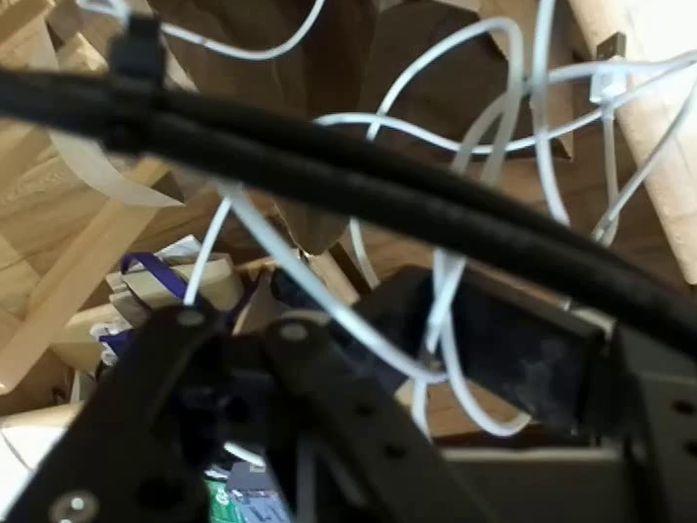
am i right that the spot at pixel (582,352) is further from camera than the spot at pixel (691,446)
yes
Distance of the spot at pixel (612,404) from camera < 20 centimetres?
yes
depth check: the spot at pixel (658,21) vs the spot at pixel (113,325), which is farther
the spot at pixel (113,325)
